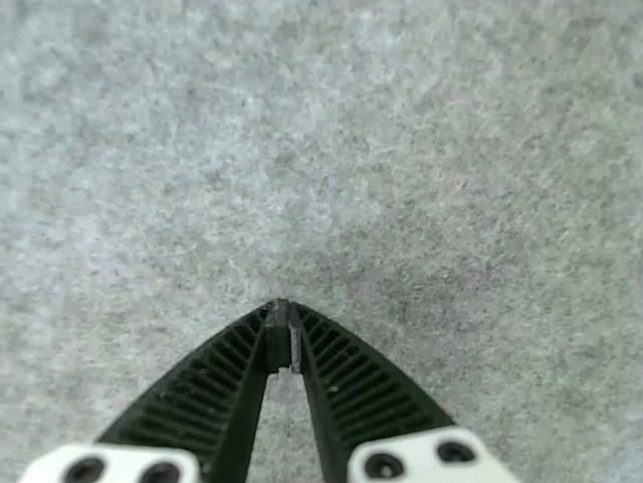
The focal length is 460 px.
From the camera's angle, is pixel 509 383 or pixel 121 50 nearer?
pixel 121 50

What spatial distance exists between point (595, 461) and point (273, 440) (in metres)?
0.102

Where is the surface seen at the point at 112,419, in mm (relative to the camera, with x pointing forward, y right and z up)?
(129, -56, -51)

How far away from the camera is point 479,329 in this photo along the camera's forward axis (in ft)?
0.421

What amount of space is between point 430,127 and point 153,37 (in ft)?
0.221

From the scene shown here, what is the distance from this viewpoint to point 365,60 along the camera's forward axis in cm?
10.7

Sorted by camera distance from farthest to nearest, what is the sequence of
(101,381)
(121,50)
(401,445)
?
(101,381), (121,50), (401,445)

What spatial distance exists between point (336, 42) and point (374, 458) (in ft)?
0.282

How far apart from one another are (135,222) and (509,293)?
100 millimetres

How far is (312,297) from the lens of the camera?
0.401ft

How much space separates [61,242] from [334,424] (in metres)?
0.079

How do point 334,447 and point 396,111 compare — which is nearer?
point 334,447

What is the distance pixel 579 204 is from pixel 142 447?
0.116m

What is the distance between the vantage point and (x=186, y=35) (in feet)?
0.337

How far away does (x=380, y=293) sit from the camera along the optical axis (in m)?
0.123

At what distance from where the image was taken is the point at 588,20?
107 millimetres

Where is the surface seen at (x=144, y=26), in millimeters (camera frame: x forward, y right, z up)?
(102, -37, 47)

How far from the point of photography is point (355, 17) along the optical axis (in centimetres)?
10.4

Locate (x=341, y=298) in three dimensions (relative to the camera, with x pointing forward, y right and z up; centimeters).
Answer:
(12.3, 0.8, -1.6)

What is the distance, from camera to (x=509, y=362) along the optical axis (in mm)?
132

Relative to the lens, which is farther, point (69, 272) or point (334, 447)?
point (69, 272)

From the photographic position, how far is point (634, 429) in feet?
0.465

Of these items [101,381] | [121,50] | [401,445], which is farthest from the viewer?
[101,381]
